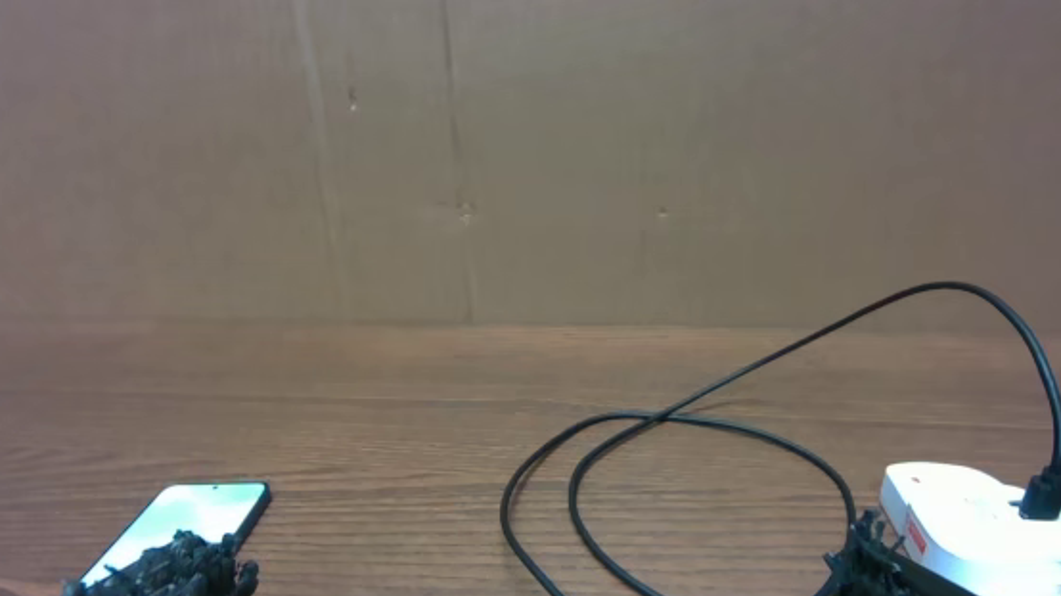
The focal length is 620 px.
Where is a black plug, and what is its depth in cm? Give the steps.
Location: (1046, 495)
Edges: (1036, 518), (1055, 472)
Size in the image = sqrt((1055 - 1036)^2 + (518 - 472)^2) = 50 px
Physical size ≈ 2.2 cm
Depth = focal length * physical size / size in the image = 620 * 2.2 / 50 = 27.3 cm
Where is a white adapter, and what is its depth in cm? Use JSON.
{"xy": [1019, 562], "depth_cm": 26.5}
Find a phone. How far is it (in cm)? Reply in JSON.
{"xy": [211, 510], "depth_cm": 39.4}
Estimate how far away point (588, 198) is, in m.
0.59
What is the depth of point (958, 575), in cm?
27.5
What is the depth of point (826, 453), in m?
0.42
